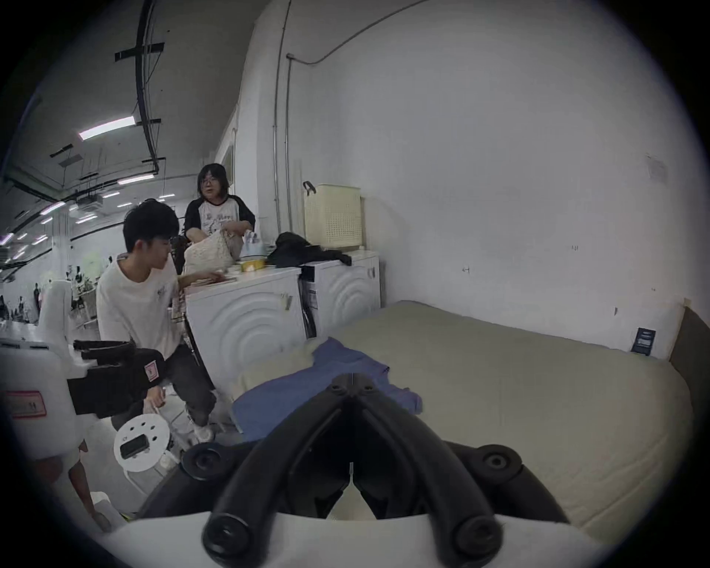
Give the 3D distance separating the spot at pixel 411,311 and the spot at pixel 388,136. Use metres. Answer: 1.28m
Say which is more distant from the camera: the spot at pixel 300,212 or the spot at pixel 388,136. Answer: The spot at pixel 300,212
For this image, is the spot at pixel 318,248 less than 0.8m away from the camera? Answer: No
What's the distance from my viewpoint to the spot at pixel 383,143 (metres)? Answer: 1.35m
